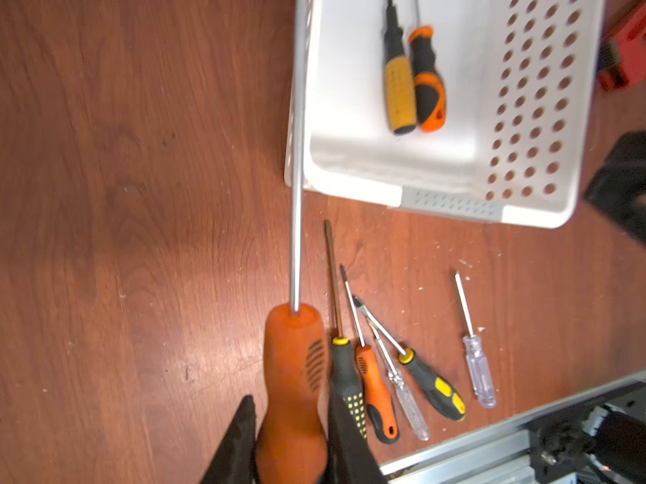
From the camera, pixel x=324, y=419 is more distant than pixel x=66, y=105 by 0.071 m.
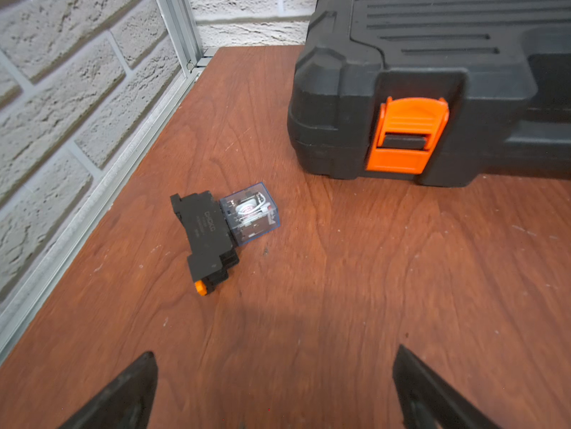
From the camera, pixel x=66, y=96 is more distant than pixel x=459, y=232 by 0.068 m.
